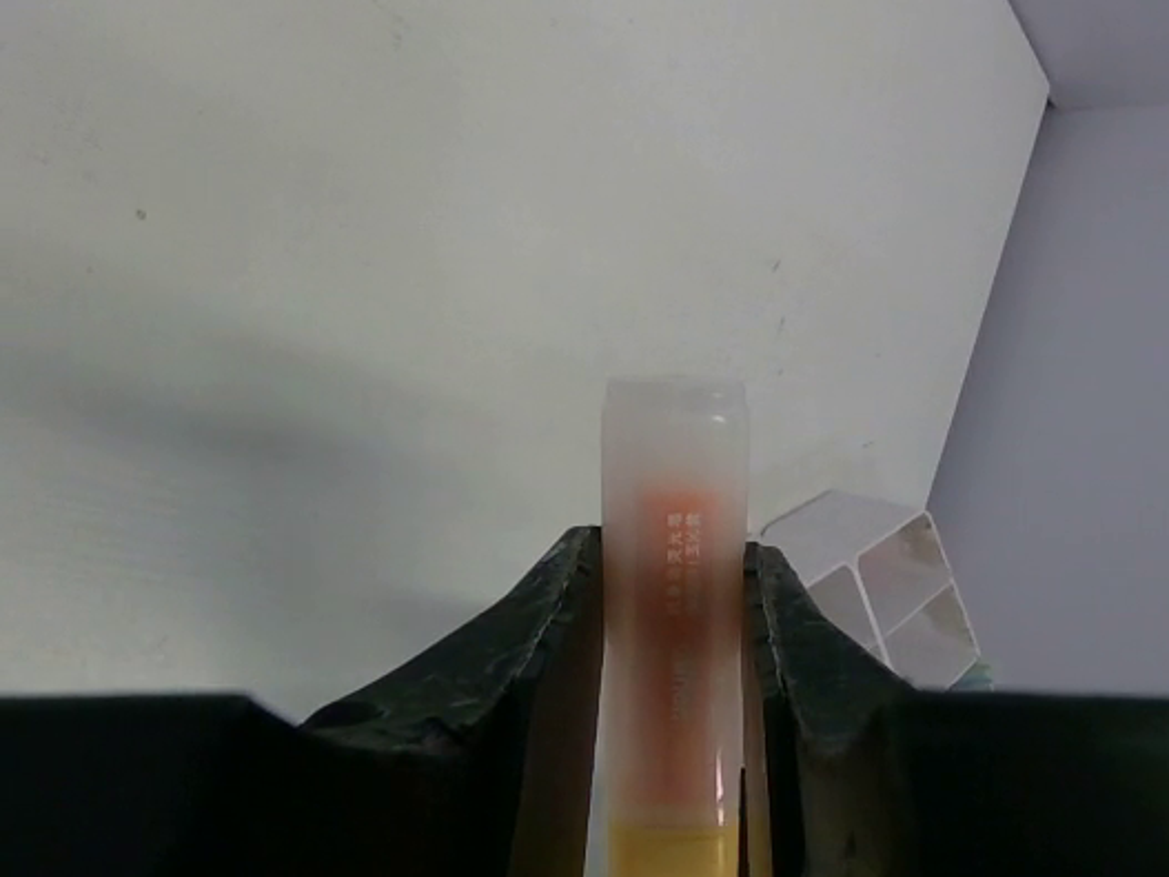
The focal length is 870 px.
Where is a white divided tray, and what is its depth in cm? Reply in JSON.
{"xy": [903, 576], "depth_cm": 58.0}
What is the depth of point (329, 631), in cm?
34.7
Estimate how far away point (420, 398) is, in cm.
35.6
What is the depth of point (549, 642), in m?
0.097
